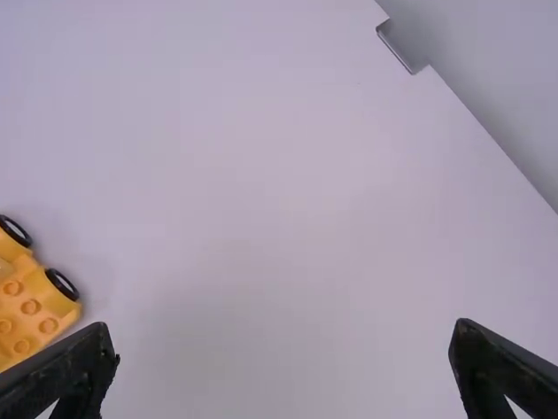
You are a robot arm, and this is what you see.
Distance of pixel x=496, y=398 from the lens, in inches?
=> Looks like 3.1in.
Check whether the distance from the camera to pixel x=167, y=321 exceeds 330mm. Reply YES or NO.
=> NO
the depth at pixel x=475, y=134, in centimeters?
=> That's 37.1cm.
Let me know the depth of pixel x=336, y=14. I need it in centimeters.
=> I'd estimate 36.1cm.
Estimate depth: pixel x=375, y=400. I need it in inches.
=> Its depth is about 10.7in.
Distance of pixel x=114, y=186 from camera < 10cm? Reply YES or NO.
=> NO
